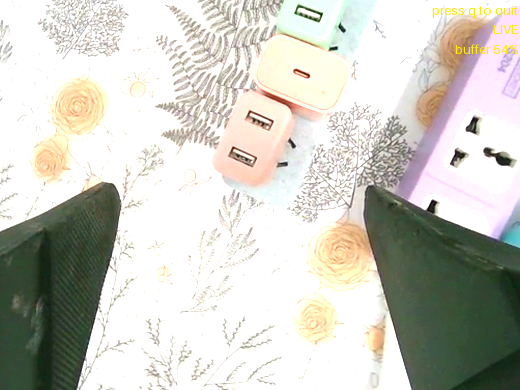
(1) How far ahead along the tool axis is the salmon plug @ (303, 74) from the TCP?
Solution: 6.4 centimeters
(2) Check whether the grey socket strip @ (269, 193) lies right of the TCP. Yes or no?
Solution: yes
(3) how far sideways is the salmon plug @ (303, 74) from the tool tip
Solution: right 2.9 centimeters
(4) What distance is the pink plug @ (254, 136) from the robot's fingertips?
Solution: 4.1 centimeters
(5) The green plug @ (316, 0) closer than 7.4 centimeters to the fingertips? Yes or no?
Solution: no
